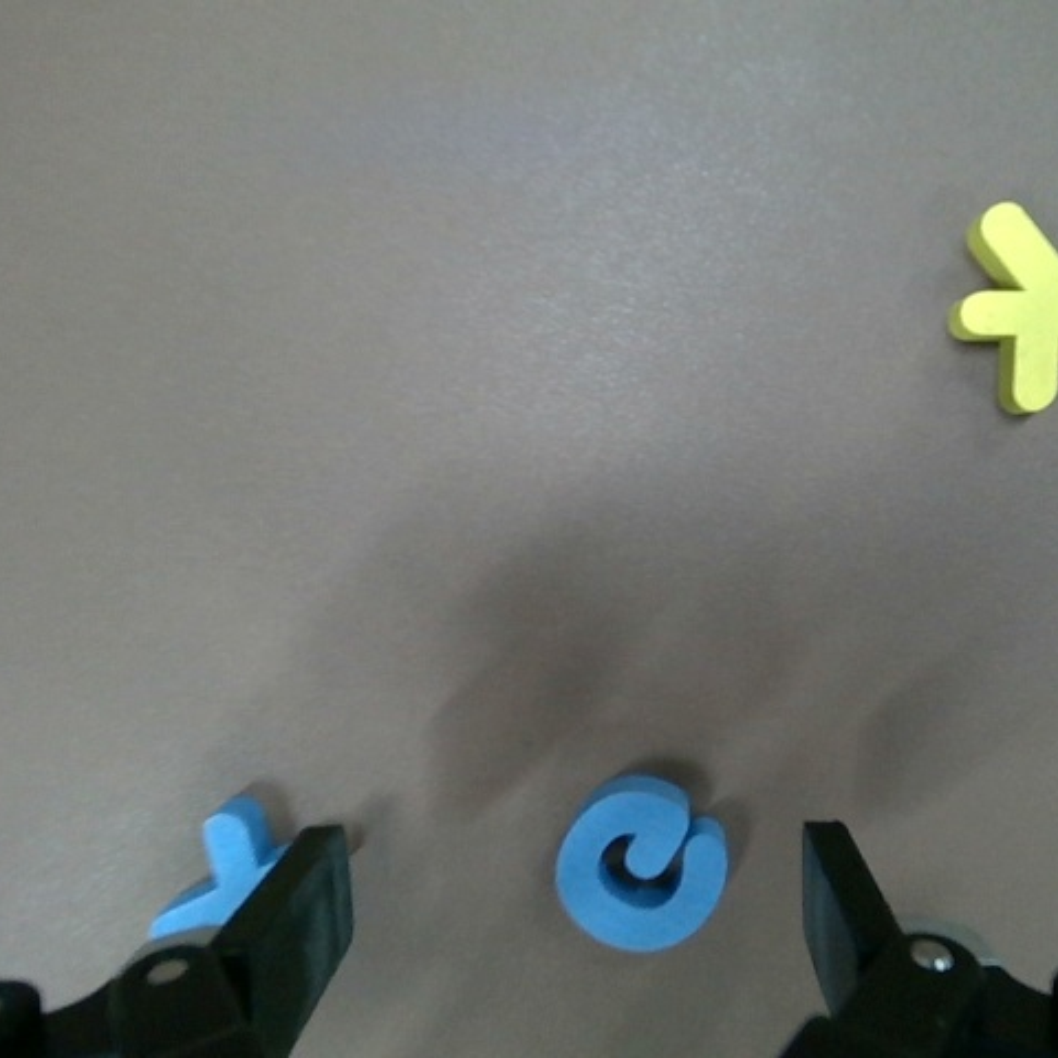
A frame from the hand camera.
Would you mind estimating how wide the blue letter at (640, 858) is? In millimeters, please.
That'd be about 31 millimetres.
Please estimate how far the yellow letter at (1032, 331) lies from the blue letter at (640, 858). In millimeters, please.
That's roughly 120 millimetres.
